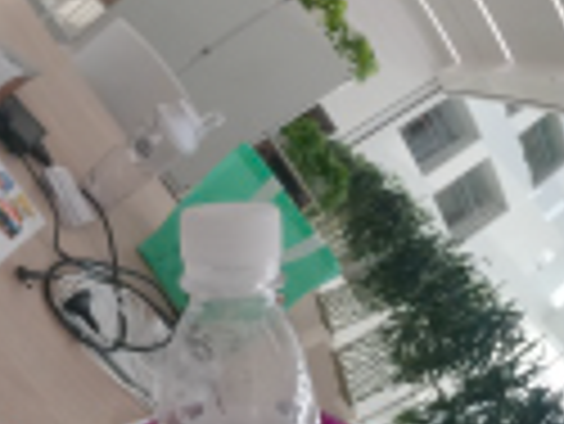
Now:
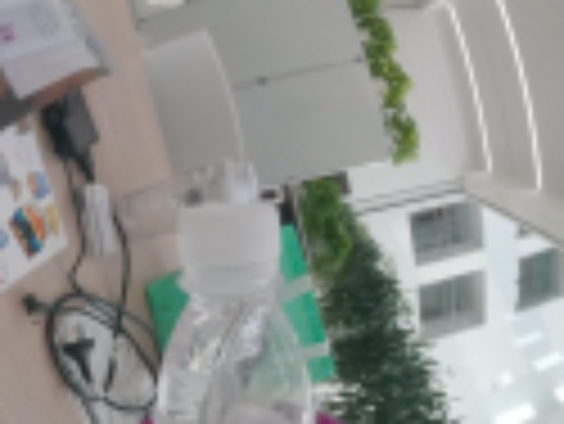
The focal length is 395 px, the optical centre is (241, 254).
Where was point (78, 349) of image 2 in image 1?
[78, 302]
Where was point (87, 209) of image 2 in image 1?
[55, 190]
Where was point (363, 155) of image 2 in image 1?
[326, 83]
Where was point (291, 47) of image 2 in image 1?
[221, 10]
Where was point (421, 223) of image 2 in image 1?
[414, 133]
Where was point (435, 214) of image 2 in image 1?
[424, 120]
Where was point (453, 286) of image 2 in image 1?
[465, 183]
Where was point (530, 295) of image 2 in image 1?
[541, 167]
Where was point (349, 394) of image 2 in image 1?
[401, 314]
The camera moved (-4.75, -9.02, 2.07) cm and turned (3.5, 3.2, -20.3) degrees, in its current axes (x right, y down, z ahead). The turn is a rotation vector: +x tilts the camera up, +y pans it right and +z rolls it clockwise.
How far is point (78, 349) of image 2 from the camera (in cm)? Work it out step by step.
Match in image 1: (78, 302)
Lens distortion: too large to triangulate
Depth ≈ 37.3 cm
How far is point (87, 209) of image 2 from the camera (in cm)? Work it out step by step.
Match in image 1: (55, 190)
Lens distortion: too large to triangulate
Depth ≈ 46.7 cm
